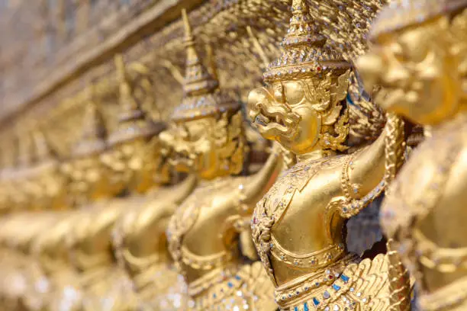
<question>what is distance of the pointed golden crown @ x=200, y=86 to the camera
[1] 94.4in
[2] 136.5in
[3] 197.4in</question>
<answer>2</answer>
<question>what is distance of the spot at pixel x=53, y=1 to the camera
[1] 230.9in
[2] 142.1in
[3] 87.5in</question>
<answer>1</answer>
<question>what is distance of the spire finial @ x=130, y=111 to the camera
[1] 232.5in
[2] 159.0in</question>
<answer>2</answer>
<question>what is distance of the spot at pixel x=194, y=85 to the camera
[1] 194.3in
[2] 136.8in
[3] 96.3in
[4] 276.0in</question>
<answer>2</answer>
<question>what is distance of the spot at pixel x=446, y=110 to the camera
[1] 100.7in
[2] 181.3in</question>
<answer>1</answer>
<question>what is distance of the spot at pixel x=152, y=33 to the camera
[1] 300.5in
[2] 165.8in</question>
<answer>2</answer>
